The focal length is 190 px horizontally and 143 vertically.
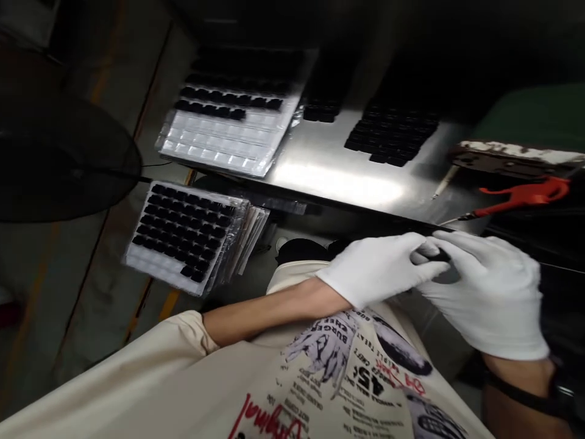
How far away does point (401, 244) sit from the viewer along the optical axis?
0.213 m

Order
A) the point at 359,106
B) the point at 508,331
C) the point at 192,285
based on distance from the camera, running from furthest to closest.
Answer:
the point at 192,285 > the point at 359,106 > the point at 508,331

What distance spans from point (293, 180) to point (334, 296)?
52.1 centimetres

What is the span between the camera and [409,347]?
23.5 centimetres

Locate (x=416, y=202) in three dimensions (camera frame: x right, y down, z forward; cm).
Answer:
(37.1, -6.8, 59.7)

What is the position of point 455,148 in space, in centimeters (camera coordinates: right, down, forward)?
(36.3, -21.0, 44.9)

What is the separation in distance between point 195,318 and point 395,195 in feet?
2.094

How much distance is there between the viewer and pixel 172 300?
5.709ft

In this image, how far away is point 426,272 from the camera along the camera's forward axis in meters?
0.225

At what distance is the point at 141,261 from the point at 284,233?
2.950 feet

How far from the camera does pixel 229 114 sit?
659 mm

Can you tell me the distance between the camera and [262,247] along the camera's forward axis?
1.328 meters

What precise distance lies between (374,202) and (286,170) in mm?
316

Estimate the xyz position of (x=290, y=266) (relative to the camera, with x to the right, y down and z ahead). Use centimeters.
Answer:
(-0.7, 16.4, 50.0)

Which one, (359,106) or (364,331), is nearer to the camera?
(364,331)

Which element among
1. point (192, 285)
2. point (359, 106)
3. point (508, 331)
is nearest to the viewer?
point (508, 331)

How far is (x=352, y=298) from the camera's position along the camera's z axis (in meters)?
0.202

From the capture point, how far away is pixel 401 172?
610 millimetres

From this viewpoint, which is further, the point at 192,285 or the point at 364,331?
the point at 192,285

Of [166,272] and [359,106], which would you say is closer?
[359,106]

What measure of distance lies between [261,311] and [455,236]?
268mm

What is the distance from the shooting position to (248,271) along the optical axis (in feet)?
4.201

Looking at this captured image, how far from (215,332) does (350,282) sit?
19.7 centimetres
